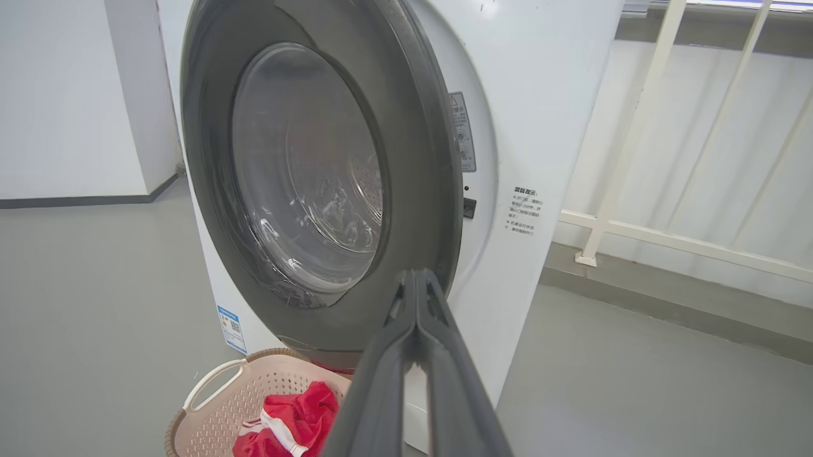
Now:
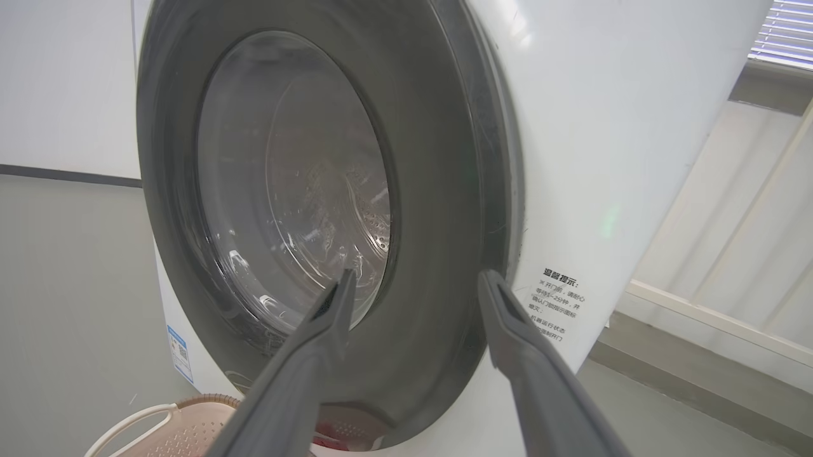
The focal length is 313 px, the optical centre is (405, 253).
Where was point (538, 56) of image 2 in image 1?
[490, 46]
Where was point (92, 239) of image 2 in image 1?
[123, 254]
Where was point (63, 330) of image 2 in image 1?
[121, 330]
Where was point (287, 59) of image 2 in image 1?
[311, 68]
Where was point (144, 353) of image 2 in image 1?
[196, 339]
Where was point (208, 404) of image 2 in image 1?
[271, 357]
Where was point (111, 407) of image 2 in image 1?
[180, 382]
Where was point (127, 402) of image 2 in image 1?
[192, 377]
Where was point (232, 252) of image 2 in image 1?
[277, 228]
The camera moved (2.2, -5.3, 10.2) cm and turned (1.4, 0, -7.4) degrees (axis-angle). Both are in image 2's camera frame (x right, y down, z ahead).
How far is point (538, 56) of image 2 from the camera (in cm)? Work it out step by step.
Match in image 1: (490, 46)
Lens distortion: small
Corrected for the turn = (490, 46) rotated by (-1.4, 0, 7.4) degrees = (514, 69)
Disparity in x = 514 - 538 = -24 px
Pixels from centre = 514 - 405 = 109 px
Depth = (focal length * move right - pixels from centre * move ahead) / disparity = (313 * 2.2 - 109 * 10.2) / (-24) = (688.6 - 1111.8) / (-24) = -423.2 / (-24) = 17.6 cm
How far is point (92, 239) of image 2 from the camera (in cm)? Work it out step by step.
Match in image 1: (123, 254)
Lens distortion: too large to triangulate
Estimated depth ~ 98.3 cm
